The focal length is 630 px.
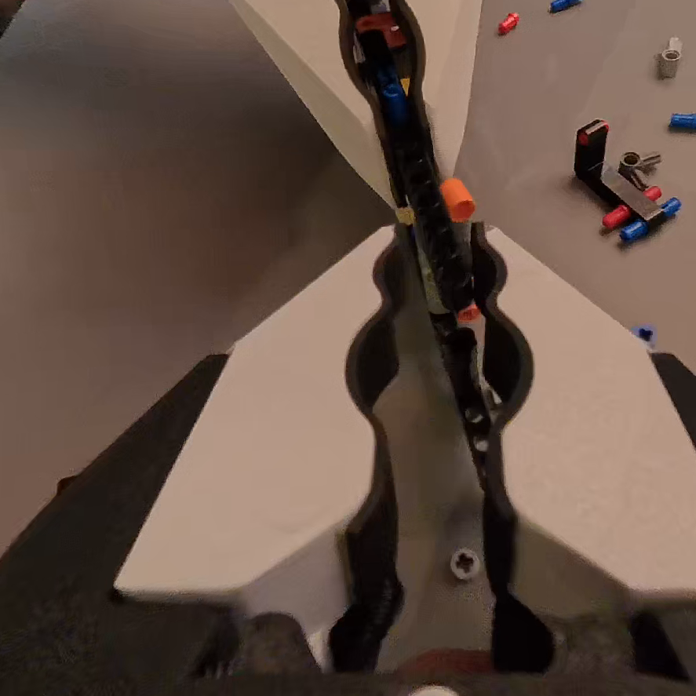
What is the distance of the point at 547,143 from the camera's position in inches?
9.08

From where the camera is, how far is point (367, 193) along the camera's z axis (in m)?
0.242

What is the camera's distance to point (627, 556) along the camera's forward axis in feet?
0.213

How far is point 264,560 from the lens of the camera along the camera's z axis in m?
0.070

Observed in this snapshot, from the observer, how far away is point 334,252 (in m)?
0.232

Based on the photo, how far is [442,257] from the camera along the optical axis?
5.37 inches

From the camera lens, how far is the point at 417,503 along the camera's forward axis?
182mm

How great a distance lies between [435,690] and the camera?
54mm
